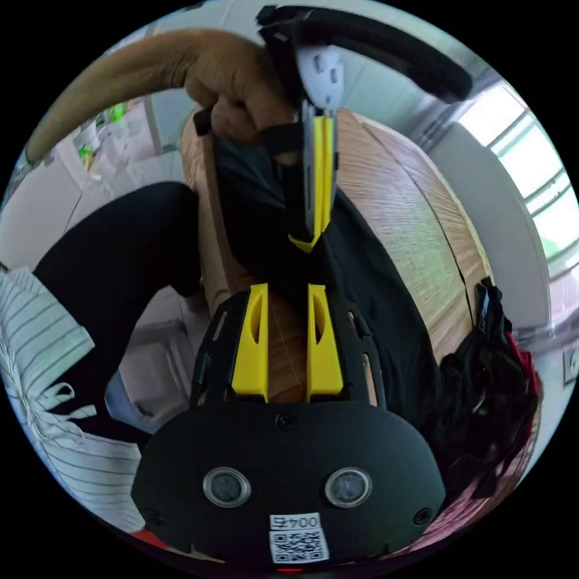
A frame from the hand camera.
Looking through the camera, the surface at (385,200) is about 15.3 in away.
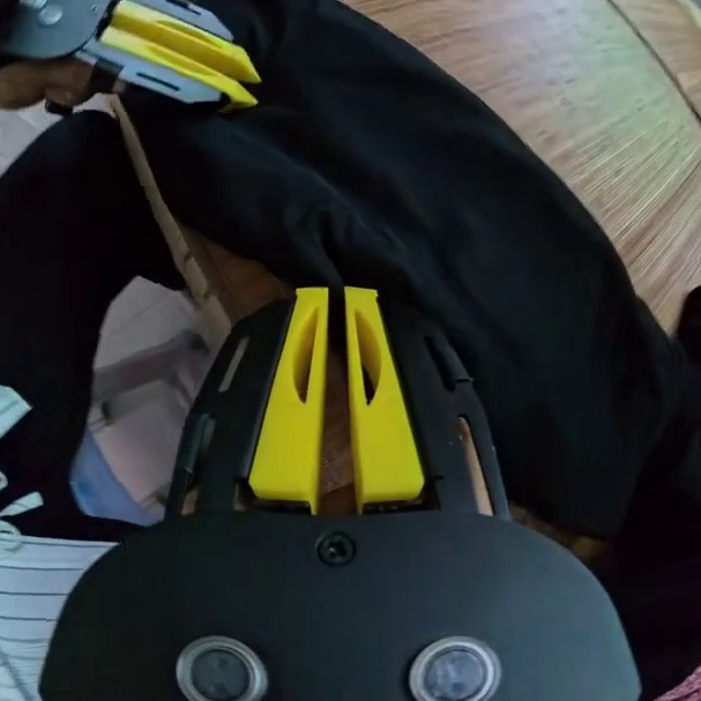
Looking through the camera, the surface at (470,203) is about 8.2 in away.
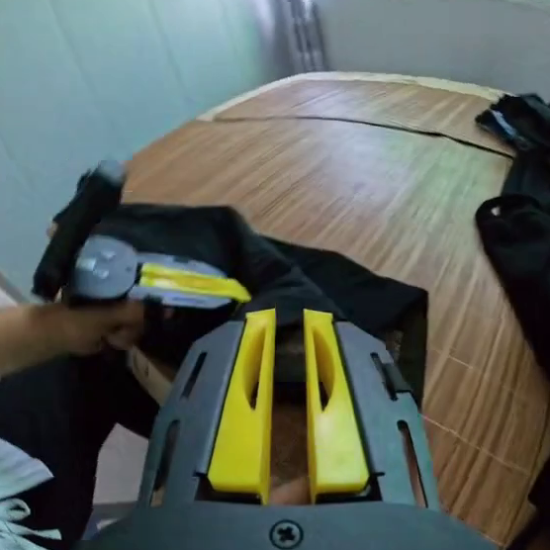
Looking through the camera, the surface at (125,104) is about 55.0 in away.
